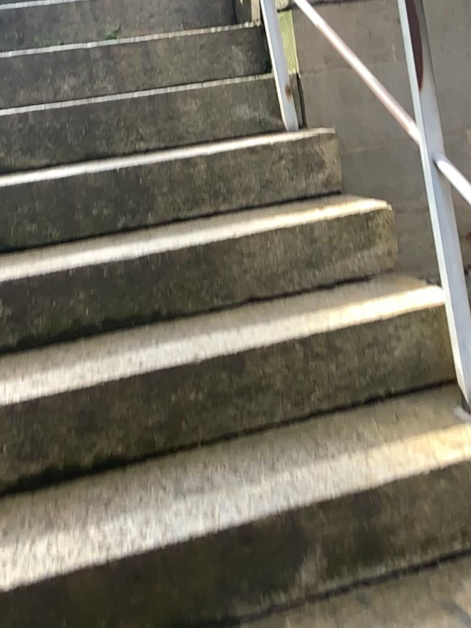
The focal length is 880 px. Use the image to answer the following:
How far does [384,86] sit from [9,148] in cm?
109

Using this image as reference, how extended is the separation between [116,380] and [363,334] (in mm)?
481

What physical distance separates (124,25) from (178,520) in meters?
2.08

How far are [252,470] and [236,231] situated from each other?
66cm

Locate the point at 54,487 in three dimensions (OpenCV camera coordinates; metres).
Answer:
(-0.31, 0.30, 1.58)

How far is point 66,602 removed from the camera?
1.35 m

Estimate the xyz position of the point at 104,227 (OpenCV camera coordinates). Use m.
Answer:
(-0.32, -0.21, 2.13)

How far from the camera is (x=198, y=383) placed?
5.41 feet

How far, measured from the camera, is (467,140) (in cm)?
266

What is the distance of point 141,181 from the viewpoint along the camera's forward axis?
2192 mm

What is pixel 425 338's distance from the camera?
1.75 m

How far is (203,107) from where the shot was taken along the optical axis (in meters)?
2.54

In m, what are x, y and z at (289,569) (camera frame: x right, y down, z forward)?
(0.09, 0.40, 1.42)

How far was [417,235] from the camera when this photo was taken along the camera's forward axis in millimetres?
2591

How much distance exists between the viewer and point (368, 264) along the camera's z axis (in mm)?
2031

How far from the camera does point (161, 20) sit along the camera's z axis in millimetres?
3013

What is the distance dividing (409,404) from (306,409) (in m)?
0.21
